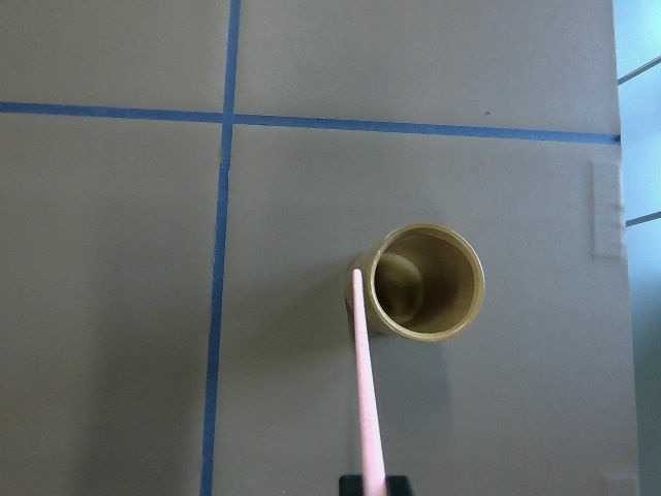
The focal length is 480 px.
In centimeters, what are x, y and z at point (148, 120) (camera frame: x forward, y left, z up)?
(45.8, 17.6, 12.1)

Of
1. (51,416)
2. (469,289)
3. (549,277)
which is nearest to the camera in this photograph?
(469,289)

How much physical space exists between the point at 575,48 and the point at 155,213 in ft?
1.518

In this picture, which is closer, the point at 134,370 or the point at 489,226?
the point at 134,370

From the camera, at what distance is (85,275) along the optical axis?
435 millimetres

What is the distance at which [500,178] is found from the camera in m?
0.478

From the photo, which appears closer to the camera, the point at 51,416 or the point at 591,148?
the point at 51,416

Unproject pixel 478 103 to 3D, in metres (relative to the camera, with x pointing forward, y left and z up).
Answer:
(0.487, -0.150, 0.145)

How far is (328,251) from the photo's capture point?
1.494 feet

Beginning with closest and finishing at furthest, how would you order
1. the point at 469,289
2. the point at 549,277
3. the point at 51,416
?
the point at 469,289
the point at 51,416
the point at 549,277

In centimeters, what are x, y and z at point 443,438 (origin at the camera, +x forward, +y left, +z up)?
(44.1, -10.3, -17.8)

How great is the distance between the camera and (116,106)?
1.498ft

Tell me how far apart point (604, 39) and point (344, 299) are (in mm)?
393

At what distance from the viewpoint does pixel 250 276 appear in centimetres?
44.7

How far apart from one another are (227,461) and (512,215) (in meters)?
0.355

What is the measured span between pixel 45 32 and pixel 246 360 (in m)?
0.370

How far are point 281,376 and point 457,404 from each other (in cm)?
16.6

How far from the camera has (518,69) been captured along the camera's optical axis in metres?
0.495

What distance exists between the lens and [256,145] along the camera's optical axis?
1.520 feet

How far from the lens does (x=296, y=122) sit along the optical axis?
469 millimetres

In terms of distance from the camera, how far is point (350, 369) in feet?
1.452

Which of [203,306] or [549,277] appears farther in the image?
[549,277]

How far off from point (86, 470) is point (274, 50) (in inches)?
16.75
